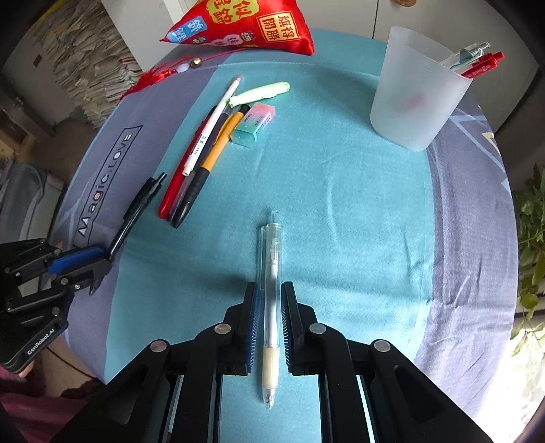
Does the photo show a green highlighter? Reply YES or NO.
Answer: YES.
Measure how far the point at (x=121, y=291) and the point at (x=404, y=328) are from each other. Report lengths in centimeters.
Answer: Around 22.3 cm.
how far away is the pastel eraser from the camera in this shot
Report lengths in centimeters.
Answer: Around 16.7 cm.
Work out how far the frosted cup is from the camera's viewpoint. Report lengths in centimeters.
Answer: Around 10.9 cm.
Estimate, in the real 3D scene, the distance from the point at (x=242, y=201) to the point at (x=215, y=146). Report lengths in centimeters.
Answer: Around 5.8 cm.
